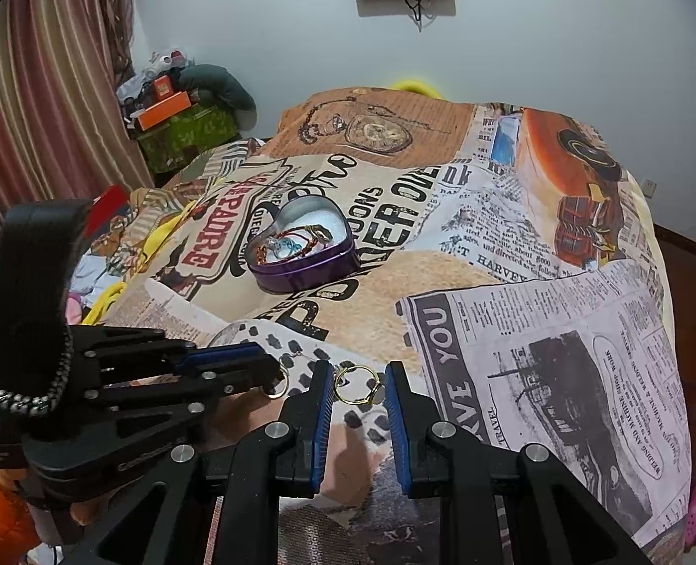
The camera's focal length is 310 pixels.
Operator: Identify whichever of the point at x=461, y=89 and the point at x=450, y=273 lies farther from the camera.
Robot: The point at x=461, y=89 is further away.
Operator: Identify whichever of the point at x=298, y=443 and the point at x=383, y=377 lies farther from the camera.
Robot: The point at x=383, y=377 is further away.
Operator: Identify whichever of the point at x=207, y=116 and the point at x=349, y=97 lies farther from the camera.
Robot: The point at x=207, y=116 is further away.
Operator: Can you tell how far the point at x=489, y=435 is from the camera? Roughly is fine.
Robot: 0.15 m.
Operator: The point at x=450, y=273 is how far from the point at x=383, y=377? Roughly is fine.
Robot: Approximately 0.10 m.
